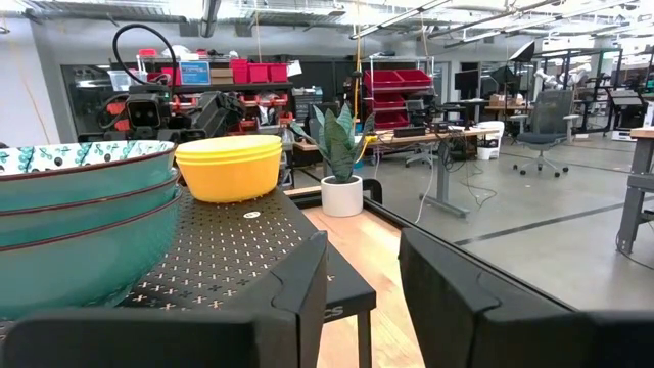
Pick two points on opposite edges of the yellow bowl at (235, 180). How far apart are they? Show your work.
True size ≈ 9.7 cm
Edges: (186, 182), (276, 173)
Size in the image = √((276 − 186)² + (182 − 173)²) = 90 px
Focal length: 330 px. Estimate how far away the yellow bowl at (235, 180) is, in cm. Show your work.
Distance from the camera = focal length × true size ÷ size in the image = 330 × 9.7 ÷ 90 = 35.6 cm
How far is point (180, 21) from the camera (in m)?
5.20
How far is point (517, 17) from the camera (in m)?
5.70
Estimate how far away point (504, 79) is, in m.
5.70
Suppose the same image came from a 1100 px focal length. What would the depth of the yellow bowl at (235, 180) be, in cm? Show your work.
Distance from the camera = focal length × true size ÷ size in the image = 1100 × 9.7 ÷ 90 = 118.6 cm
